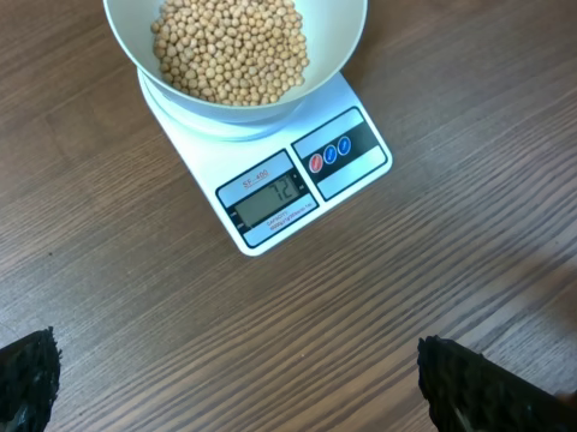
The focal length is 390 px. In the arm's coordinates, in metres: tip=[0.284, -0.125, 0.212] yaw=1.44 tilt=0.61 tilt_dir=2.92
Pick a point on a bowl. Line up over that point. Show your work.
Bowl: pixel (334, 17)
Where the gripper would land: (228, 300)
Gap right in the picture ~ 0.072 m
Gap up in the picture ~ 0.204 m
Picture right, in the arm's axes = (cos(yaw), sin(yaw)) = (cos(1.44), sin(1.44)) = (0.130, 0.991)
Picture up, in the arm's axes = (-sin(yaw), cos(yaw)) = (-0.991, 0.130)
Move = gap right * picture right + gap up * picture up = 0.072 * (0.130, 0.991) + 0.204 * (-0.991, 0.130) = (-0.193, 0.098) m
New position = tip + move = (0.284, -0.125) + (-0.193, 0.098) = (0.091, -0.027) m
Distance to move = sqrt((-0.193)**2 + 0.098**2) = 0.216 m
Already lined up (within 0.02 m)? 0.216 >= 0.02, so no
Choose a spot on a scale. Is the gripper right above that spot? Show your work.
Scale: pixel (278, 167)
Where the gripper would land: (228, 300)
Gap right in the picture ~ 0.038 m
Gap up in the picture ~ 0.106 m
Picture right, in the arm's axes = (cos(yaw), sin(yaw)) = (cos(1.44), sin(1.44)) = (0.130, 0.991)
Picture up, in the arm's axes = (-sin(yaw), cos(yaw)) = (-0.991, 0.130)
Move = gap right * picture right + gap up * picture up = 0.038 * (0.130, 0.991) + 0.106 * (-0.991, 0.130) = (-0.100, 0.051) m
New position = tip + move = (0.284, -0.125) + (-0.100, 0.051) = (0.184, -0.074) m
Distance to move = sqrt((-0.100)**2 + 0.051**2) = 0.112 m
Lined up (within 0.02 m)? 0.112 >= 0.02, so no
